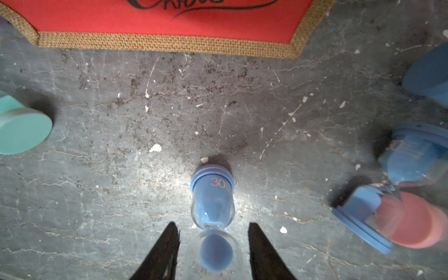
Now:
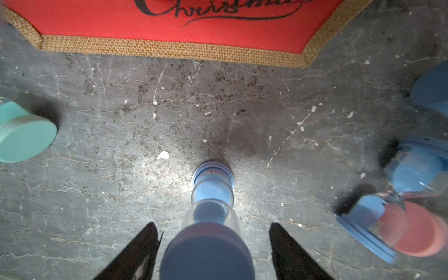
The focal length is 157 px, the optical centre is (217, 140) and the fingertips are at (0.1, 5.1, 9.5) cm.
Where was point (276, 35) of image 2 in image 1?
[263, 25]
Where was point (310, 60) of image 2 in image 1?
[299, 49]
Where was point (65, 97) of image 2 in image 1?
[60, 92]
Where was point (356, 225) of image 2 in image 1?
[352, 218]
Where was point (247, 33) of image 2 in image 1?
[234, 23]
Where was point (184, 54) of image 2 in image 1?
[175, 47]
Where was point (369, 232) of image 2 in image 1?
[366, 225]
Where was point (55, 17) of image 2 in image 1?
[50, 13]
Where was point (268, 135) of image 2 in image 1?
[260, 127]
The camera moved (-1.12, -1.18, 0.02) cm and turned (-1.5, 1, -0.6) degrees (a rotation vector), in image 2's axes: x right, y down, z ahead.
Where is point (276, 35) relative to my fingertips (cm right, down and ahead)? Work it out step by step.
Same point in image 1: (263, 25)
Lens distortion: small
With the camera's turn undone = (263, 25) rotated by (1.5, -1, 0.6) degrees = (262, 20)
Disparity in y = 20 - 35 = -15 px
Pixels from centre = 20 - 140 = -120 px
Depth = (focal length × move down - pixels from centre × move ahead) / disparity = (157 × (-1.18) - (-120) × 0.02) / (-15) = (-185.26 - (-2.4)) / (-15) = -182.86 / (-15) = 12.2 cm
Right of the camera ≈ 4.6 cm
Down from the camera ≈ -7.6 cm
Offset = (right, down, depth) - fingertips = (4.6, -7.6, 12.2) - (0.1, 5.1, 9.5) = (4.5, -12.7, 2.7) cm
Would the fingertips close on that exact spot? no
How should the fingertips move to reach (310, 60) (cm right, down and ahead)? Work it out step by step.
Same point in image 1: (299, 49)
Lens distortion: small, but non-square pixels can throw off triangulation
Estimated depth ≈ 14.0 cm
Right of the camera ≈ 8.4 cm
Down from the camera ≈ -6.7 cm
Offset = (right, down, depth) - fingertips = (8.4, -6.7, 14.0) - (0.1, 5.1, 9.5) = (8.3, -11.8, 4.5) cm
Would the fingertips close on that exact spot? no
